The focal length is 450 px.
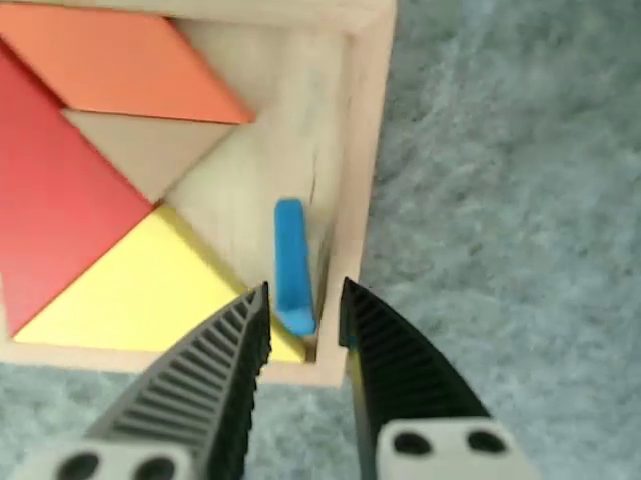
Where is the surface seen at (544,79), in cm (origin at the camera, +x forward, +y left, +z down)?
(12.9, -6.4, -4.6)

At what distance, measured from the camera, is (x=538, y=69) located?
0.13 m

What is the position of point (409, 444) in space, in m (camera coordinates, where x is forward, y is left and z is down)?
(0.076, -0.015, 0.034)

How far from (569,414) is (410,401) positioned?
0.12 metres

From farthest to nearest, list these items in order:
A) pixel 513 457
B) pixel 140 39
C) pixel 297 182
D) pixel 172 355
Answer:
pixel 297 182, pixel 140 39, pixel 172 355, pixel 513 457

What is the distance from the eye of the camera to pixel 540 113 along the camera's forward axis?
132mm

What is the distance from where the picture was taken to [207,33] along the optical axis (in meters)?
0.12

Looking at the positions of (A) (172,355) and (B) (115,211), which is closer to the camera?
(A) (172,355)

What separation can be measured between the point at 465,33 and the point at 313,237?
0.238 feet

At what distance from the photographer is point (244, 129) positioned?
132 mm

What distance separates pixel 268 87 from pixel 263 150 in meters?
0.02

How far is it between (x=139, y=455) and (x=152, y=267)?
81 millimetres

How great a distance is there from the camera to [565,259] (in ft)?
0.49

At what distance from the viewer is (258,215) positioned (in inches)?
5.58

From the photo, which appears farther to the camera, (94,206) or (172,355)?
(94,206)

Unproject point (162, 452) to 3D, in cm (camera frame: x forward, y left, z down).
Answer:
(7.1, 2.4, 3.3)

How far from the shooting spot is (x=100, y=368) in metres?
0.16

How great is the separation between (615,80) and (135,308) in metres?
0.16

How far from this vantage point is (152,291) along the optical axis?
5.77 inches

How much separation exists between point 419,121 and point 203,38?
65 mm

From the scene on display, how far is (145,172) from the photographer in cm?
13.1

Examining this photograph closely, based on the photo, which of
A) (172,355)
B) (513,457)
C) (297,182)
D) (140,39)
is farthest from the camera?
(297,182)

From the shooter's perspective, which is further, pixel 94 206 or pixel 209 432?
pixel 94 206
